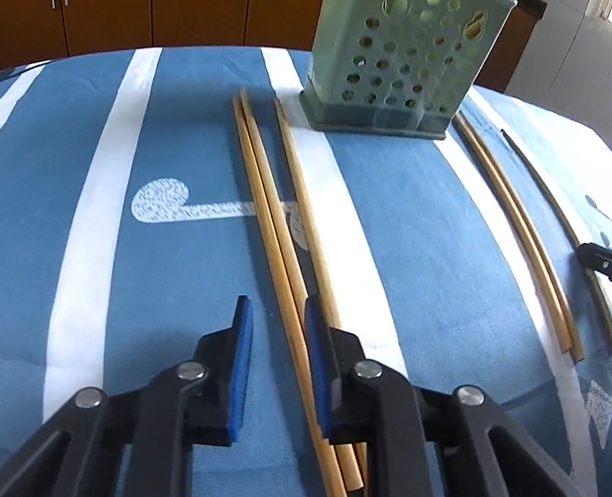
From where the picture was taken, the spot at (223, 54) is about 28.8 cm away.
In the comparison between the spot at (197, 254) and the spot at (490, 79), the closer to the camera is the spot at (197, 254).
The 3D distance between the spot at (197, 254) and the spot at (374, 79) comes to 16.9 cm.
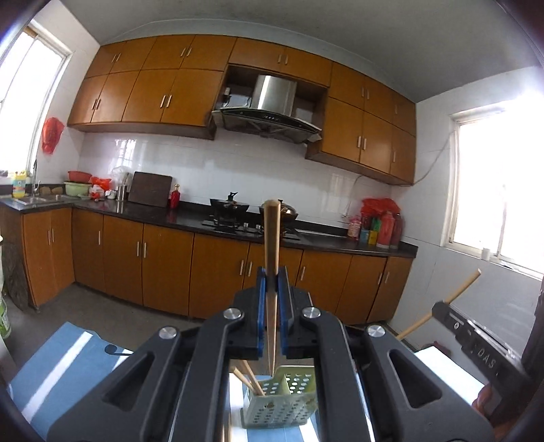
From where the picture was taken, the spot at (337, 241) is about 179.3 cm away.
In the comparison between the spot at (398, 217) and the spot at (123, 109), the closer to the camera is the spot at (123, 109).
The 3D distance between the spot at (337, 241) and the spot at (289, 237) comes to 52.3 cm.
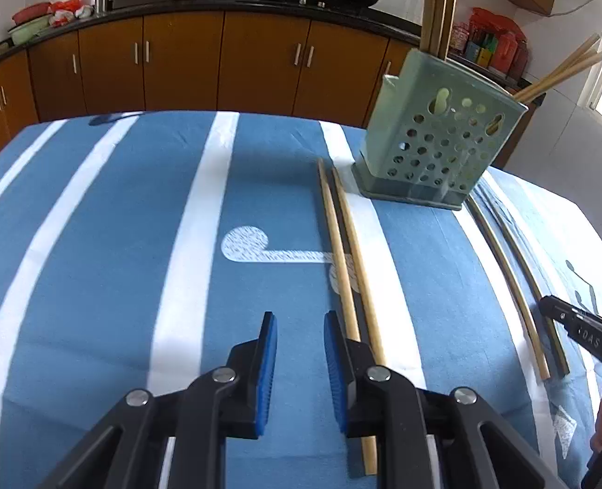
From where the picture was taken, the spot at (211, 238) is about 19.4 cm away.
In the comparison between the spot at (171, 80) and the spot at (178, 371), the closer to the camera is the spot at (178, 371).
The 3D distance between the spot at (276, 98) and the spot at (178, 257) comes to 130.4 cm.
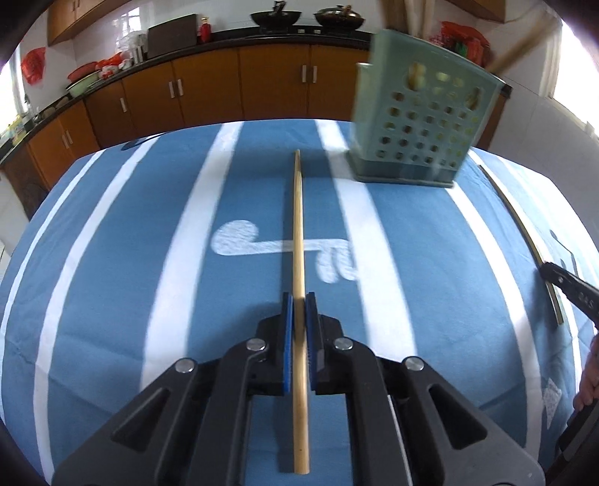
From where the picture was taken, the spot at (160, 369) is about 9.9 cm away.
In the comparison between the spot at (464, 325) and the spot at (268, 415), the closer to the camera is the spot at (268, 415).
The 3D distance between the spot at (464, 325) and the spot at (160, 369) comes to 19.3 cm.
